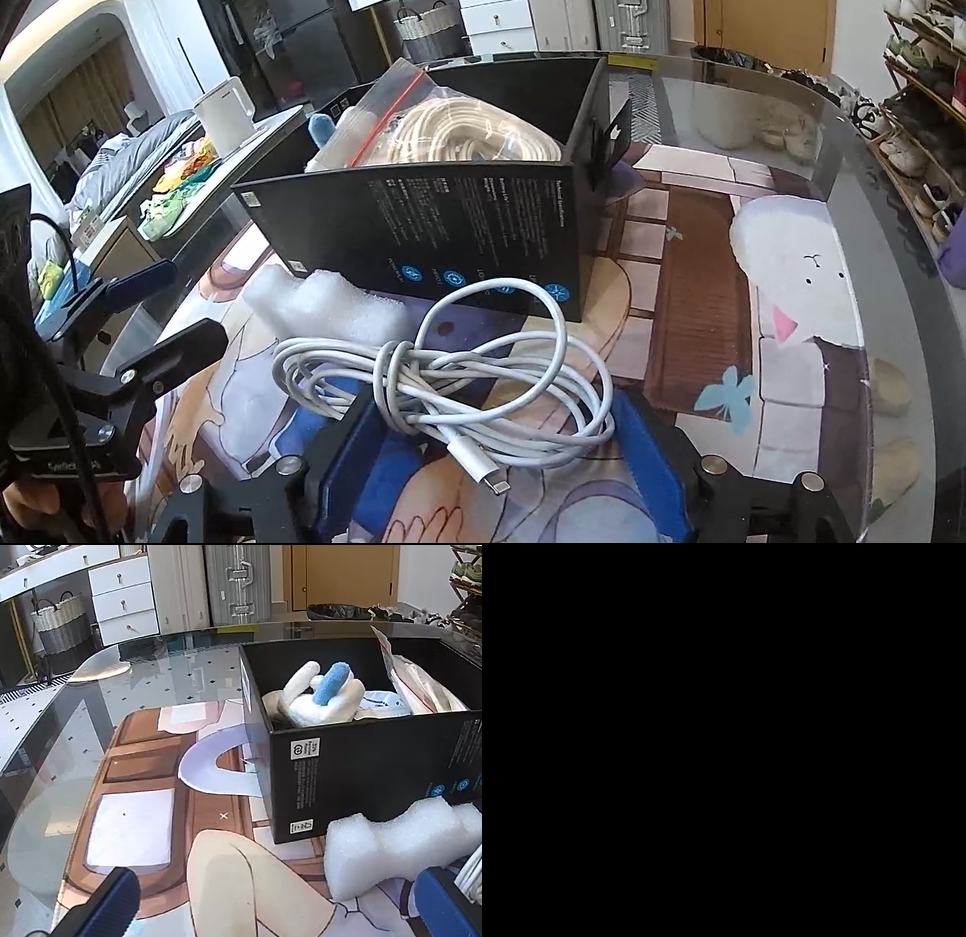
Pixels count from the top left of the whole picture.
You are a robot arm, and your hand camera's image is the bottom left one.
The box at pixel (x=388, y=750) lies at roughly 14cm from the camera.
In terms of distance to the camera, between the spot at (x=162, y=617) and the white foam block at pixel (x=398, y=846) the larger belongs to the spot at (x=162, y=617).
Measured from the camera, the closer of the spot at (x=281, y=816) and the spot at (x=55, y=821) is the spot at (x=281, y=816).
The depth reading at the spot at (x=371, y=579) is 220cm.
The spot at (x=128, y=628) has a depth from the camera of 174cm.
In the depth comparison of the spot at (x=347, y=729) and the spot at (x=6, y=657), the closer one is the spot at (x=347, y=729).
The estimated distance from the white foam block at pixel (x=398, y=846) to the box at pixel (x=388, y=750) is 5cm.
